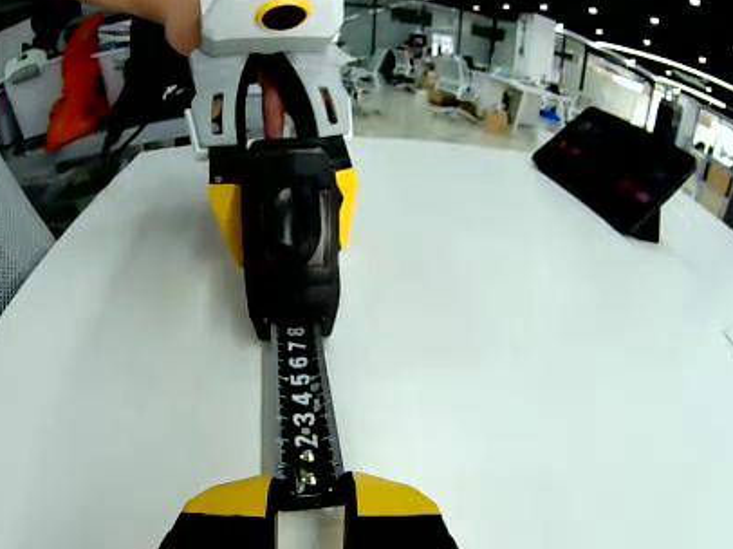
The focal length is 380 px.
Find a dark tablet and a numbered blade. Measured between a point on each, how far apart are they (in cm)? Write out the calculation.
Dark tablet: pixel (621, 170), depth ~ 34.0 cm
Numbered blade: pixel (309, 457), depth ~ 11.9 cm
Gap across the image ~ 43.1 cm
Depth gap = 34.0 - 11.9 = 22.1 cm
Total distance = sqrt(gap across the image**2 + depth gap**2) = sqrt(43.1**2 + 22.1**2) = 48.4 cm
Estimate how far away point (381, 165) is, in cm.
42.3
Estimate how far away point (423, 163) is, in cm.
43.9
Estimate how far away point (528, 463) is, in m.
0.132
